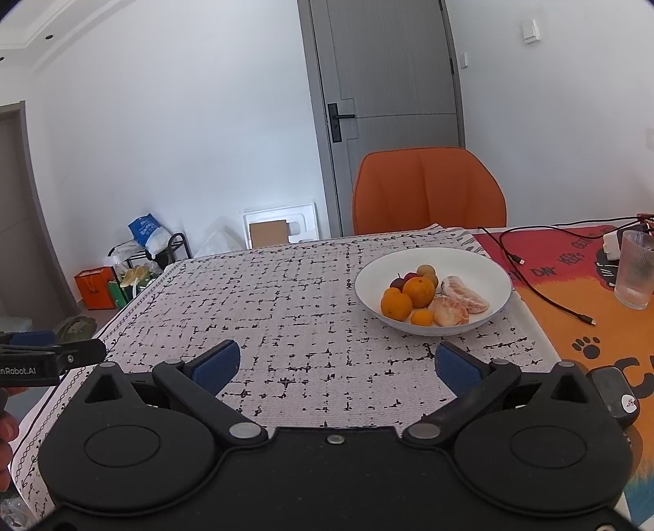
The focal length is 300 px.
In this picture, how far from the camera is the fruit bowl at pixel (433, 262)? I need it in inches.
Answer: about 17.8 inches
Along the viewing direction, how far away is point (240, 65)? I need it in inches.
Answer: about 57.8 inches
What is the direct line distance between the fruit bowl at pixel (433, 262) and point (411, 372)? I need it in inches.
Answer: about 8.3 inches
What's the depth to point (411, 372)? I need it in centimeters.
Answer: about 29.1 centimeters
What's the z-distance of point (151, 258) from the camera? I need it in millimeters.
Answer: about 1766 millimeters
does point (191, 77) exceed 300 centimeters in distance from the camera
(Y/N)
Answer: N
